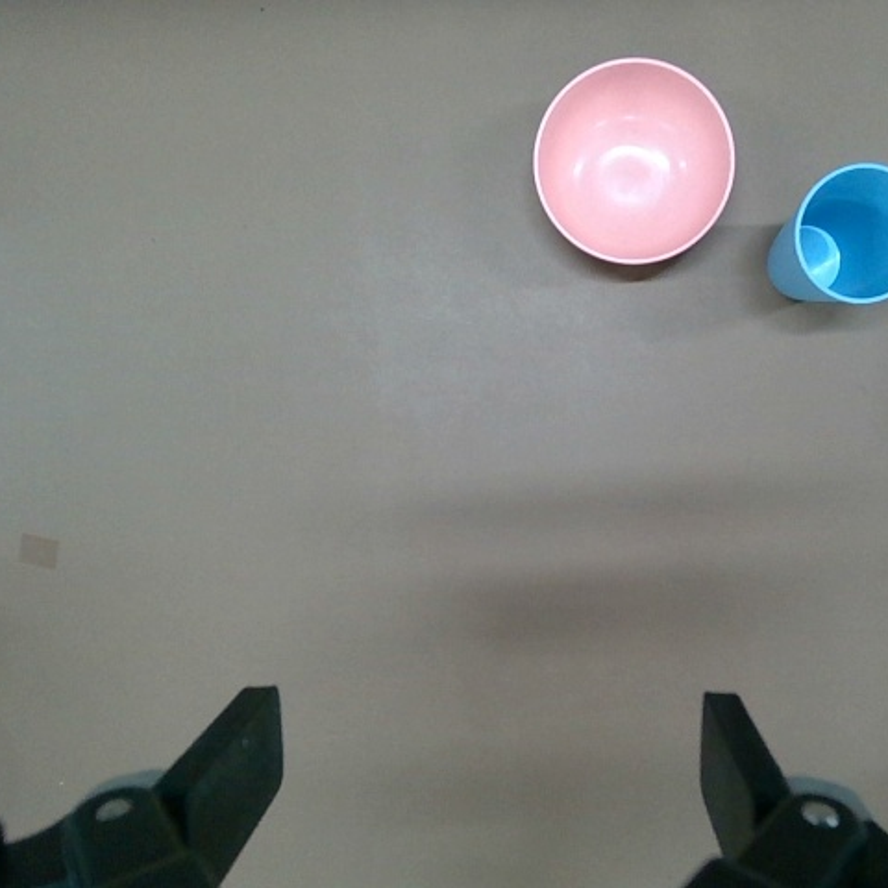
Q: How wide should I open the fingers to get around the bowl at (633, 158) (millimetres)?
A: 134 millimeters
